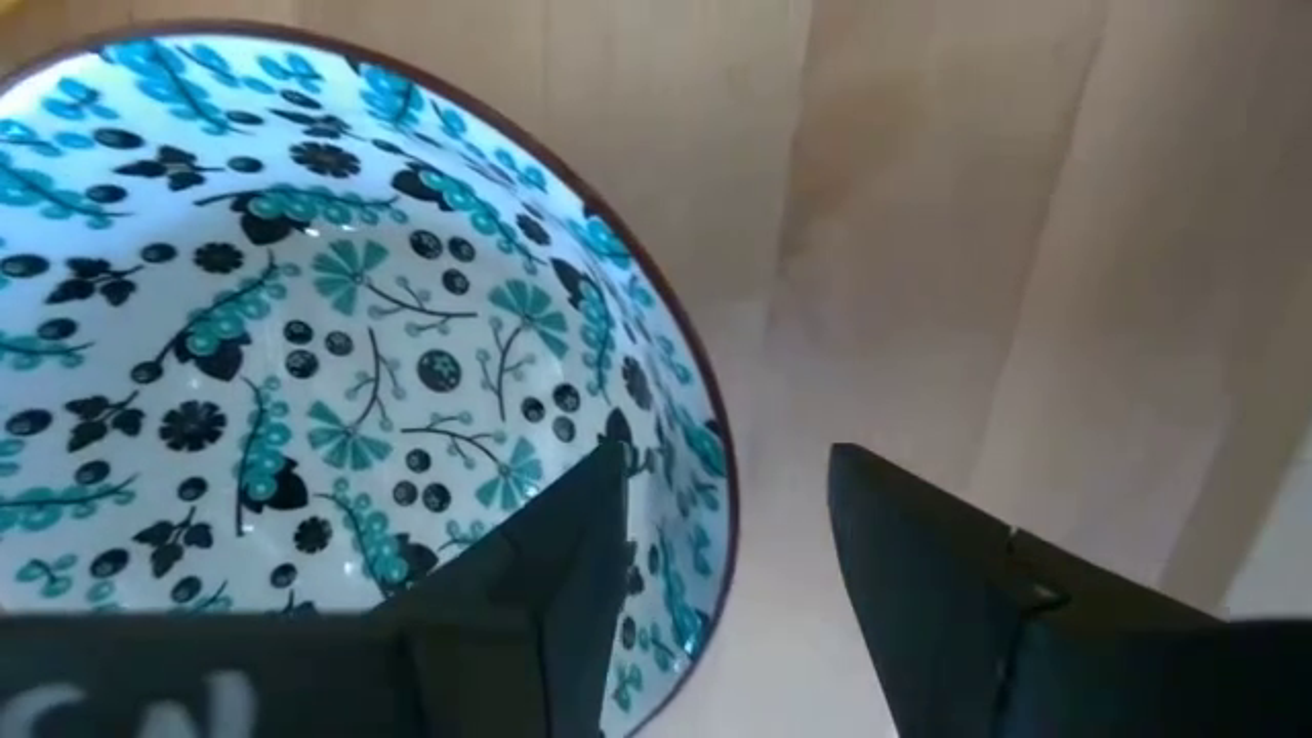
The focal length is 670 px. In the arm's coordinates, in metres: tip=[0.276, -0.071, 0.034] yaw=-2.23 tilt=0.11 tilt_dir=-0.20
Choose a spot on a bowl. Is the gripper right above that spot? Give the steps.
Bowl: pixel (343, 318)
Going straight down, the gripper lands at: (715, 430)
Gap right in the image: about -0.077 m
Gap up in the image: about 0.018 m
Image right, in the arm's axes = (cos(yaw), sin(yaw)) = (cos(-2.23), sin(-2.23)) = (-0.612, -0.790)
Image up, in the arm's axes = (-sin(yaw), cos(yaw)) = (0.790, -0.612)
Move = gap right * image right + gap up * image up = -0.077 * (-0.612, -0.790) + 0.018 * (0.790, -0.612) = (0.061, 0.050) m
Goal = tip + move = (0.276, -0.071) + (0.061, 0.050) = (0.337, -0.021) m
Length of the move = sqrt(0.061^2 + 0.050^2) = 0.079 m
Lined up (within 0.02 m)? 0.079 >= 0.02, so no
